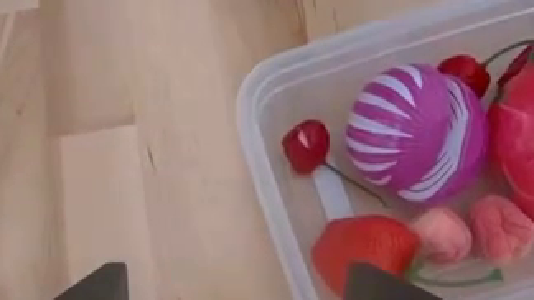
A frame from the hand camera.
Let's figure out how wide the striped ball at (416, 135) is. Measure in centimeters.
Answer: 5.6 centimeters
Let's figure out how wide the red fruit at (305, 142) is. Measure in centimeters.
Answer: 2.2 centimeters
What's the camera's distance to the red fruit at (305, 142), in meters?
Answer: 0.241 meters
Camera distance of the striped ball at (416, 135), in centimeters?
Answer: 21.2 centimeters
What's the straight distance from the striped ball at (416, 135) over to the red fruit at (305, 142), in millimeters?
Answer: 48 millimeters
